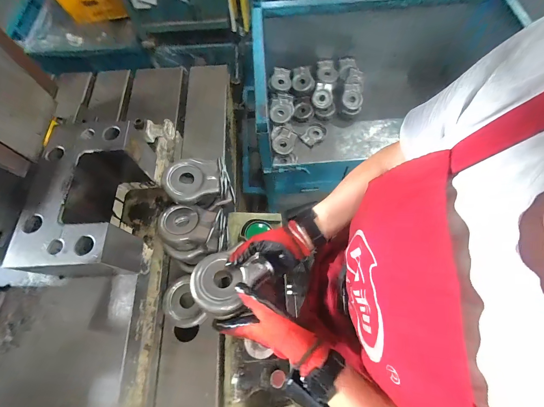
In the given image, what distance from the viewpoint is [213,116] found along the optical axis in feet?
3.192

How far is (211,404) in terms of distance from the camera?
1.553 feet

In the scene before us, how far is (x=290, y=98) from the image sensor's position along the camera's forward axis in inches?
45.46

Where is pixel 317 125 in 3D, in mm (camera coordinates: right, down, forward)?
(215, -369, 1207)

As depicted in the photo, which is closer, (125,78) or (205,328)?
(205,328)

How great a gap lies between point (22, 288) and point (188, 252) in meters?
0.264

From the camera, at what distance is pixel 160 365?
48.7 cm

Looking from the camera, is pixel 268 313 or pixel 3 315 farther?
pixel 3 315

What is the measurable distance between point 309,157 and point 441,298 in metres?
1.000

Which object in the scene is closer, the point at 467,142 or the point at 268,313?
the point at 467,142

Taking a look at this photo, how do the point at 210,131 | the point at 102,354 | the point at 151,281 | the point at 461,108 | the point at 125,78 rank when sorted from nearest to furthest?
the point at 461,108, the point at 102,354, the point at 151,281, the point at 125,78, the point at 210,131

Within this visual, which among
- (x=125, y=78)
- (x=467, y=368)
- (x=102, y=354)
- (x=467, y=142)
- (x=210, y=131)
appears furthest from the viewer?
(x=210, y=131)

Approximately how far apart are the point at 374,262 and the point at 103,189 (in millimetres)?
484

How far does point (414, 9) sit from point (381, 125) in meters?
0.426

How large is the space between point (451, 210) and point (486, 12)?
1.178 metres

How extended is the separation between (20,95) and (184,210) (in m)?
0.332

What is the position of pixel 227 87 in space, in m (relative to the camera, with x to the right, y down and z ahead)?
(-0.138, -0.361, 0.797)

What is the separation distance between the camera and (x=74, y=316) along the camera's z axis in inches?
16.31

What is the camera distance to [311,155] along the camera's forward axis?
1.167 metres

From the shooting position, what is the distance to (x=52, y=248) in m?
0.348

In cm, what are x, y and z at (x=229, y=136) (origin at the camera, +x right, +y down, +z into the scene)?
(-12.9, -20.7, 79.1)

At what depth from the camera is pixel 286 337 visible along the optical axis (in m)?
0.339

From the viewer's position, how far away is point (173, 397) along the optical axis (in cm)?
47.6
